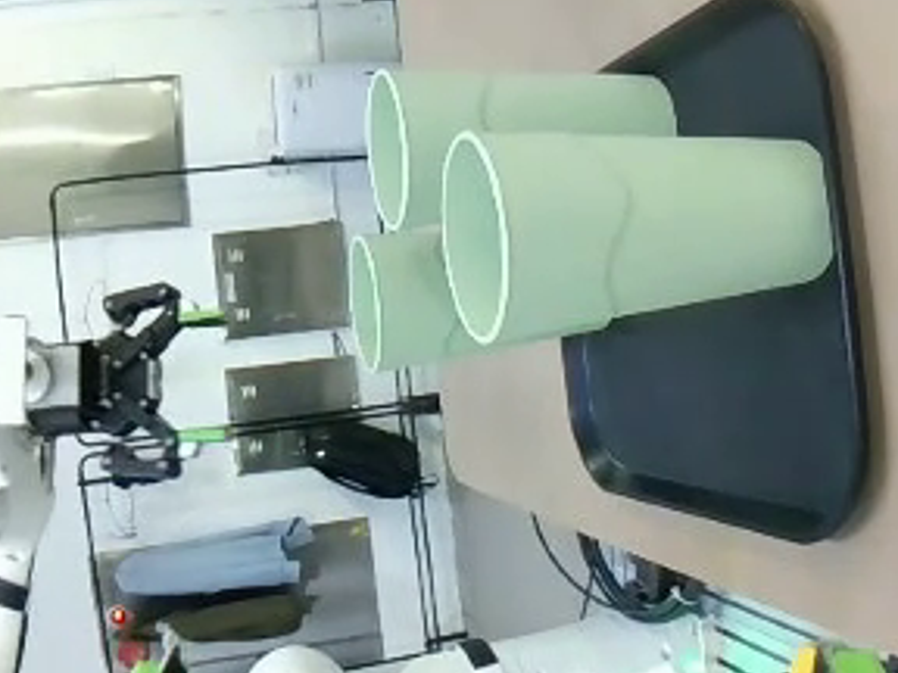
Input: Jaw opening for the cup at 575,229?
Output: Approximately 7.1 cm
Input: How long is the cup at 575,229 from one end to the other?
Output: Approximately 17.0 cm
